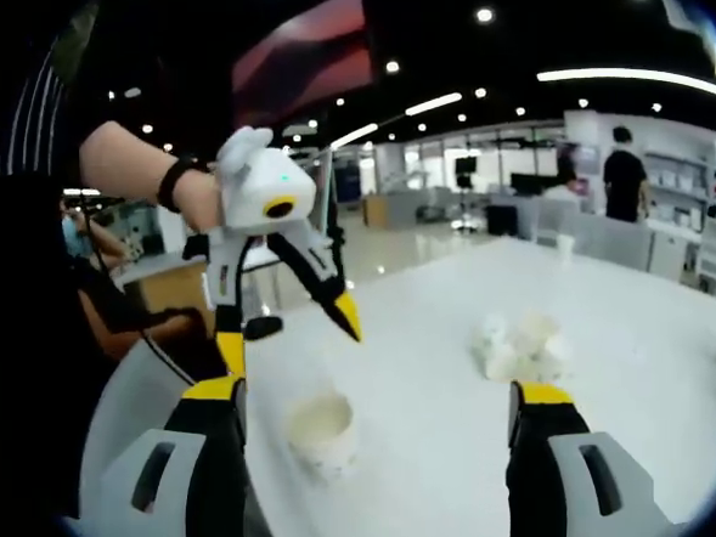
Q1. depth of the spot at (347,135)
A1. 5.28 m, roughly.

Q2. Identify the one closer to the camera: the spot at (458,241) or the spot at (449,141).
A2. Closer: the spot at (458,241)

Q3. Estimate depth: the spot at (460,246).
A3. Roughly 3.84 m.

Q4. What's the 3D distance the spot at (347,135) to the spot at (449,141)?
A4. roughly 2.29 m

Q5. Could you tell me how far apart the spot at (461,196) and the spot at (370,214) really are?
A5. ~1.88 m

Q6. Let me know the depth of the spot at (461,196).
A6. About 4.72 m from the camera.

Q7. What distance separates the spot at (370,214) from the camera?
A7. Close to 5.11 m.

